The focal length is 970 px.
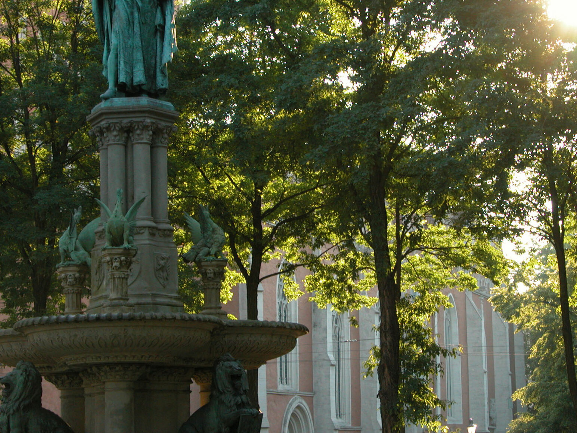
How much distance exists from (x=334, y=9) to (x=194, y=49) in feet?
11.7

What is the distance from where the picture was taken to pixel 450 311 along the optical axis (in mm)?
65330

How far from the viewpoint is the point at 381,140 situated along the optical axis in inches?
801

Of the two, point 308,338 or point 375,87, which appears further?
point 308,338

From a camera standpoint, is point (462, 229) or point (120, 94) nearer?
point (120, 94)

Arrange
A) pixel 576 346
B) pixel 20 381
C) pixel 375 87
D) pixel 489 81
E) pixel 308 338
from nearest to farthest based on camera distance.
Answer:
pixel 20 381 < pixel 489 81 < pixel 375 87 < pixel 576 346 < pixel 308 338

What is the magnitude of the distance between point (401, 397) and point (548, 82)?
7.57 m

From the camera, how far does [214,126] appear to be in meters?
21.2

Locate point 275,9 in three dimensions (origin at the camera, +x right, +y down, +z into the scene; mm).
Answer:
(-289, -4662, 21650)

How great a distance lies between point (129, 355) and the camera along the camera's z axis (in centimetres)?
1068

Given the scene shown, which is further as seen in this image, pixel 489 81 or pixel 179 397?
pixel 489 81

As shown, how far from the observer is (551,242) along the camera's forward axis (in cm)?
2338

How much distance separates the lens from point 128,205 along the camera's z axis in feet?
39.0

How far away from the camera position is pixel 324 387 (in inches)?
1800

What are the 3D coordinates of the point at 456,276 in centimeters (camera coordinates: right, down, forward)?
(486, 174, 2786)

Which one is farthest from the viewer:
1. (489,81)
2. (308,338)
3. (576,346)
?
(308,338)

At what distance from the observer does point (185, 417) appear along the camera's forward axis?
11.7 meters

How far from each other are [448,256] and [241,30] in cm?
801

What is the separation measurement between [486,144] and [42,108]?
1058cm

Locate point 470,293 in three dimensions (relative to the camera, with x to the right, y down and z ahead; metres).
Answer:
(13.01, 5.50, 68.88)

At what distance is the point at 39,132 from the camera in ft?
73.0

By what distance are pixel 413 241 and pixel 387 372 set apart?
4696 millimetres

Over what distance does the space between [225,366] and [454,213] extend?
12766 mm
